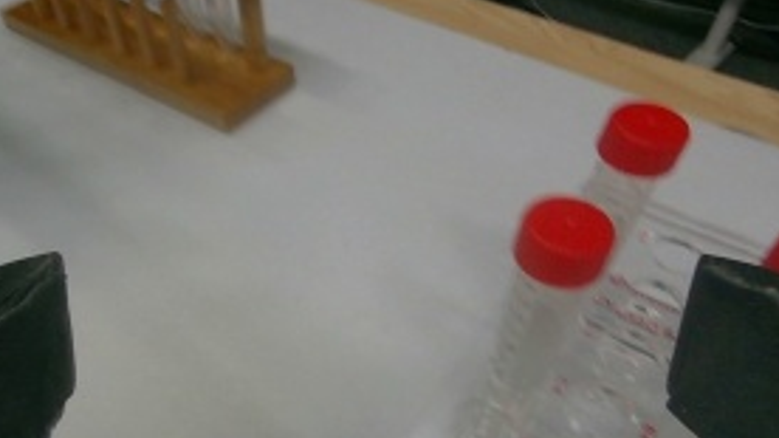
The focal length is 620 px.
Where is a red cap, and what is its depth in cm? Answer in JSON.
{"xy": [568, 233], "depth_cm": 13.5}
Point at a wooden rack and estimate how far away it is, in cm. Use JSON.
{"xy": [213, 77], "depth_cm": 39.2}
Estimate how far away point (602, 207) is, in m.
0.178
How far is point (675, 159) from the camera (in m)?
0.159
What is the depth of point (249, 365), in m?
0.263
